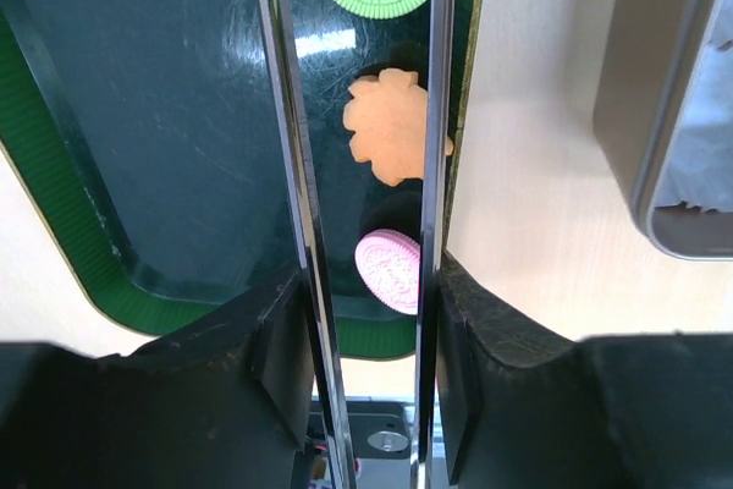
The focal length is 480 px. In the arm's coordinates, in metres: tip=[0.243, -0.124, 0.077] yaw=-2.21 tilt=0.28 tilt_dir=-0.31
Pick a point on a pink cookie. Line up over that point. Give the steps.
Pink cookie: pixel (386, 253)
Where the gripper would land: (388, 185)
Gap right in the image ~ -0.003 m
Gap up in the image ~ -0.042 m
Image right, in the arm's axes = (cos(yaw), sin(yaw)) = (cos(-2.21), sin(-2.21)) = (-0.597, -0.803)
Image up, in the arm's axes = (-sin(yaw), cos(yaw)) = (0.803, -0.597)
Move = gap right * image right + gap up * image up = -0.003 * (-0.597, -0.803) + (-0.042) * (0.803, -0.597) = (-0.032, 0.027) m
Goal = tip + move = (0.243, -0.124) + (-0.032, 0.027) = (0.211, -0.097) m
Length of the move = sqrt((-0.032)**2 + 0.027**2) = 0.042 m
Lined up already (within 0.02 m)? 0.042 >= 0.02, so no
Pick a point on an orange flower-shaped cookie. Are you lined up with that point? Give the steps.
Orange flower-shaped cookie: pixel (386, 109)
Where the gripper would land: (388, 185)
Gap right in the image ~ 0.000 m
Gap up in the image ~ 0.029 m
Image right, in the arm's axes = (cos(yaw), sin(yaw)) = (cos(-2.21), sin(-2.21)) = (-0.597, -0.803)
Image up, in the arm's axes = (-sin(yaw), cos(yaw)) = (0.803, -0.597)
Move = gap right * image right + gap up * image up = 0.000 * (-0.597, -0.803) + 0.029 * (0.803, -0.597) = (0.023, -0.017) m
Goal = tip + move = (0.243, -0.124) + (0.023, -0.017) = (0.266, -0.141) m
Length of the move = sqrt(0.023**2 + (-0.017)**2) = 0.029 m
Lined up (within 0.02 m)? 0.029 >= 0.02, so no
